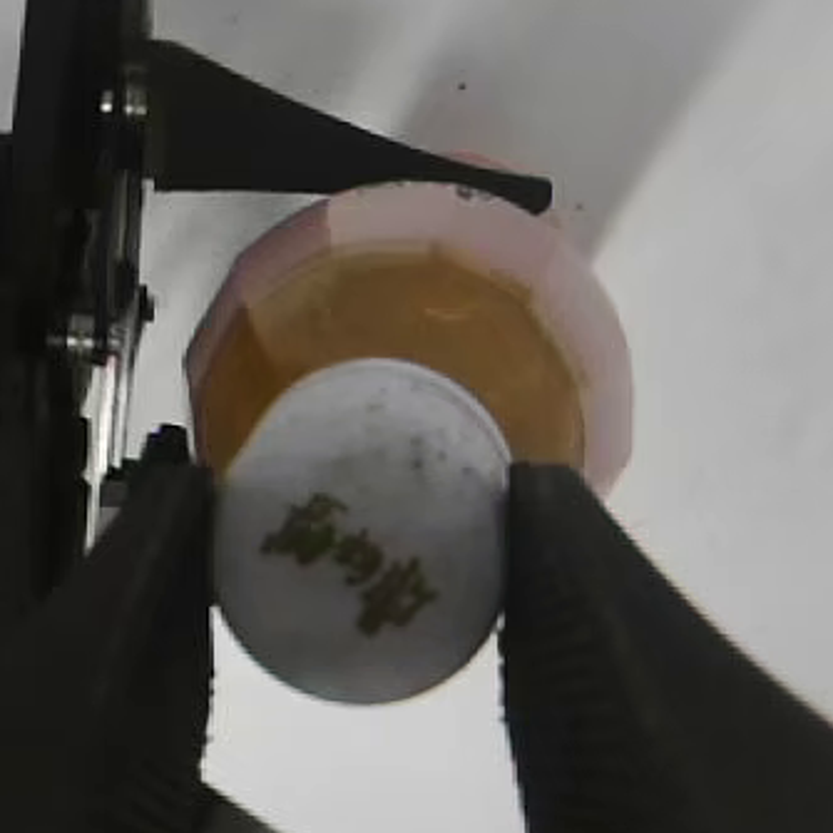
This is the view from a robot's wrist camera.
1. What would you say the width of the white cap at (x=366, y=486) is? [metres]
About 0.025 metres.
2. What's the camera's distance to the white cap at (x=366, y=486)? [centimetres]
About 10.6 centimetres.
